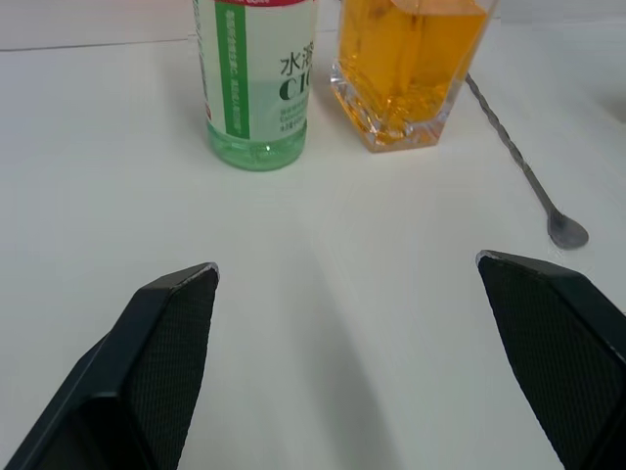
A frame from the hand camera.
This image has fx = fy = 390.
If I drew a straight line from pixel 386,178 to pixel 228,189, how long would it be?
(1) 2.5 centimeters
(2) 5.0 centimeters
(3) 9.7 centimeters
3
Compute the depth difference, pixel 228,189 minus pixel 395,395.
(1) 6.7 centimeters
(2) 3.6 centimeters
1
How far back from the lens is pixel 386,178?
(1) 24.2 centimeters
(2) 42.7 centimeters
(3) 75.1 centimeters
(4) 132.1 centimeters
1
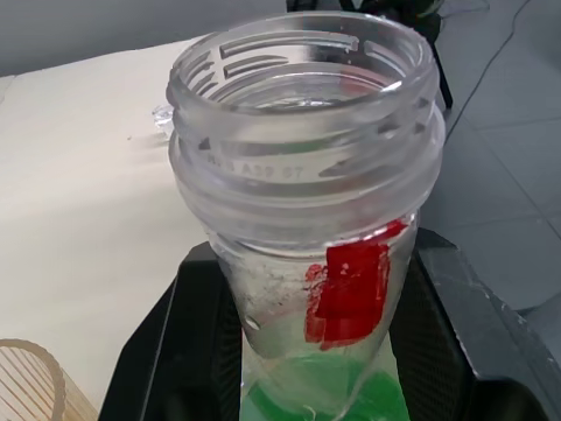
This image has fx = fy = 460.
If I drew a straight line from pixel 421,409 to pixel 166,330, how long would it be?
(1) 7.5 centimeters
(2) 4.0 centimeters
2
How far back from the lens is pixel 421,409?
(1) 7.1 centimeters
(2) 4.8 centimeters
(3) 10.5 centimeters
1
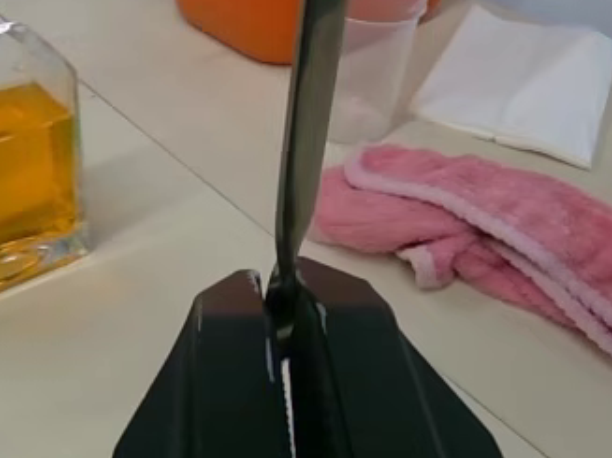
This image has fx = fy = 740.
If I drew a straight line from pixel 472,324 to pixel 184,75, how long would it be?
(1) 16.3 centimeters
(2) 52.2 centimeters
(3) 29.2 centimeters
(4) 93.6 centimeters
3
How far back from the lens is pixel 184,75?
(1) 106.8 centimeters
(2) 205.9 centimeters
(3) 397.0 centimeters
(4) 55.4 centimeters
4
